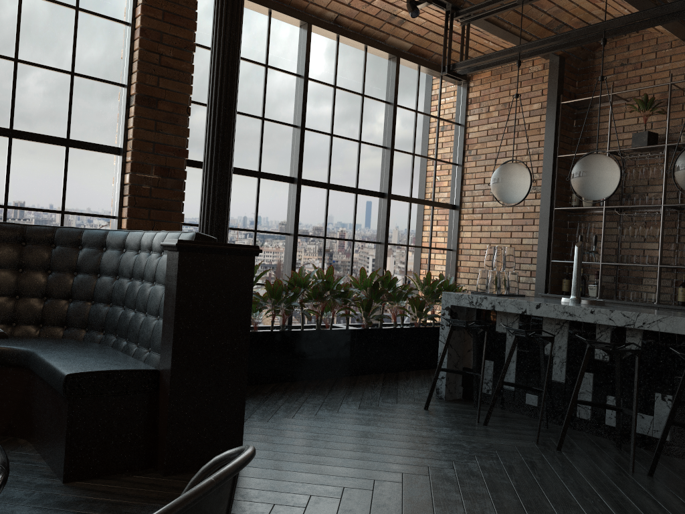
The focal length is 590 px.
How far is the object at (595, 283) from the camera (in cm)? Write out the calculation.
Edges: (596, 271), (596, 298)
True size ≈ 27.7 cm
Size in the image = 298 - 271 = 27 px
Depth = focal length * true size / size in the image = 590 * 27.7 / 27 = 605.3 cm
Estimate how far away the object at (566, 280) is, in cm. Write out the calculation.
Edges: (566, 268), (565, 295)
True size ≈ 29.7 cm
Size in the image = sqrt((566 - 565)^2 + (295 - 268)^2) = 27 px
Depth = focal length * true size / size in the image = 590 * 29.7 / 27 = 649.0 cm
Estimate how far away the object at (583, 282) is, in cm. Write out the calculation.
Edges: (583, 269), (582, 297)
True size ≈ 29.8 cm
Size in the image = sqrt((583 - 582)^2 + (297 - 269)^2) = 28 px
Depth = focal length * true size / size in the image = 590 * 29.8 / 28 = 627.9 cm
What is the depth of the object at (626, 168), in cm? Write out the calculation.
Edges: (626, 156), (627, 178)
True size ≈ 22.2 cm
Size in the image = sqrt((627 - 626)^2 + (178 - 156)^2) = 22 px
Depth = focal length * true size / size in the image = 590 * 22.2 / 22 = 595.4 cm
